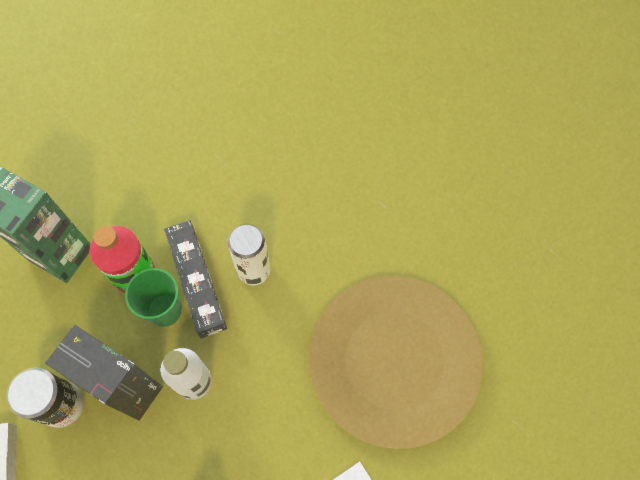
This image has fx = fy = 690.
Query: From the camera's point of view, which is nearer: the cup at (154,297) or the bottle at (186,373)?
Result: the bottle
Query: Estimate the true distance between the cup at (154,297) and the plate at (395,362).
Result: roughly 38.3 cm
Query: Give the 3D distance separating the bottle at (186,373) and the spot at (301,424).
Result: roughly 20.2 cm
Query: What's the as-the-crow-flies distance from the spot at (74,202) to the spot at (218,315)?
Result: roughly 32.5 cm
